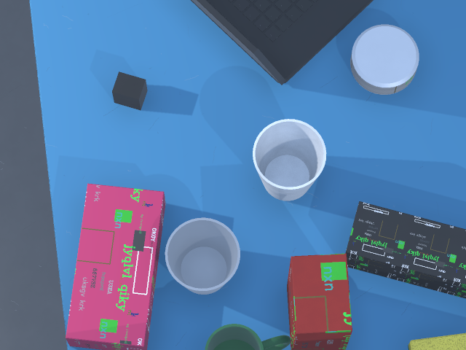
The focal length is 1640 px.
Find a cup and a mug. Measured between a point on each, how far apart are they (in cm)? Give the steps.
Cup: at (202, 255), depth: about 201.4 cm
Mug: at (243, 340), depth: about 197.8 cm
Difference in the image plane: about 11.2 cm
Depth difference = 201.4 - 197.8 = 3.6 cm
Straight-line distance = sqrt(difference in the image plane^2 + depth difference^2) = sqrt(11.2^2 + 3.6^2) = 11.8 cm
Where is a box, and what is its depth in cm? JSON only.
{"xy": [319, 302], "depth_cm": 184.0}
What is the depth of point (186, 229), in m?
1.959
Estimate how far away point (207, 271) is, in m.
2.008
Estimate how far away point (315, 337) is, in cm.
186.0
